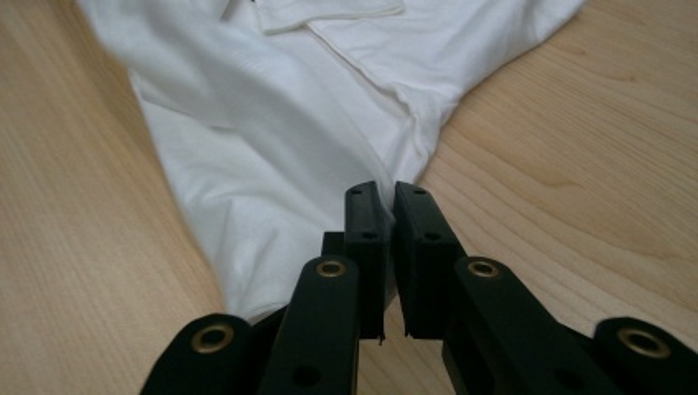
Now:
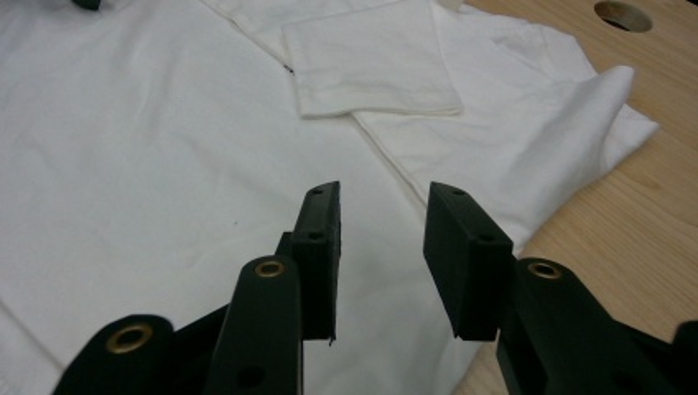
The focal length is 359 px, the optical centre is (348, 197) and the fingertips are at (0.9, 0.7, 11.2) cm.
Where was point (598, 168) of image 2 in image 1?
[525, 37]
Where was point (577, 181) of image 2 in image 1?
[503, 46]
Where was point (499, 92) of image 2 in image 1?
out of view
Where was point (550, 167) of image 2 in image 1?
[476, 35]
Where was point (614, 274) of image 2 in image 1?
[537, 121]
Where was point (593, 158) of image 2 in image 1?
[517, 25]
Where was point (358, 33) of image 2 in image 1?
out of view
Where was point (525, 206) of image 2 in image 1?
[456, 68]
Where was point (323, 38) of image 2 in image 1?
out of view
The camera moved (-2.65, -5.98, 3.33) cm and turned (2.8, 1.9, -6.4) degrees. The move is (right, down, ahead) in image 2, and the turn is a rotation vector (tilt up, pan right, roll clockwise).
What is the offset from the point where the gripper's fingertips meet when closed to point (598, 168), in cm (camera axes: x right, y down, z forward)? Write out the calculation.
In image 1: (525, 37)
Lens distortion: small
Corrected for the turn = (525, 37) rotated by (-2.8, -1.9, 6.4) degrees = (522, 79)
Parallax in y = 79 - 168 = -89 px
Pixels from centre = 79 - 197 = -118 px
Depth = (focal length × move down - pixels from centre × move ahead) / parallax = (359 × (-5.98) - (-118) × 3.33) / (-89) = (-2146.82 - (-392.94)) / (-89) = -1753.88 / (-89) = 19.7 cm
Right of the camera = (x - centre x) × depth / focal length = (598 - 348) × 19.7 / 359 = 13.7 cm
Down from the camera = (y - centre y) × depth / focal length = (168 - 197) × 19.7 / 359 = -1.6 cm
Offset = (right, down, depth) - fingertips = (13.7, -1.6, 19.7) - (0.9, 0.7, 11.2) = (12.8, -2.3, 8.5) cm
If I closed now, would that point be between the fingertips? no
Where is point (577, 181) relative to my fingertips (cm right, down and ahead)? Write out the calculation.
In image 1: (503, 46)
Lens distortion: small
Corrected for the turn = (503, 46) rotated by (-2.8, -1.9, 6.4) degrees = (501, 85)
Parallax in y = 85 - 181 = -96 px
Pixels from centre = 85 - 197 = -112 px
Depth = (focal length × move down - pixels from centre × move ahead) / parallax = (359 × (-5.98) - (-112) × 3.33) / (-96) = (-2146.82 - (-372.96)) / (-96) = -1773.86 / (-96) = 18.5 cm
Right of the camera = (x - centre x) × depth / focal length = (577 - 348) × 18.5 / 359 = 11.8 cm
Down from the camera = (y - centre y) × depth / focal length = (181 - 197) × 18.5 / 359 = -0.8 cm
Offset = (right, down, depth) - fingertips = (11.8, -0.8, 18.5) - (0.9, 0.7, 11.2) = (10.9, -1.5, 7.3) cm
If I closed now, would that point be between the fingertips? no
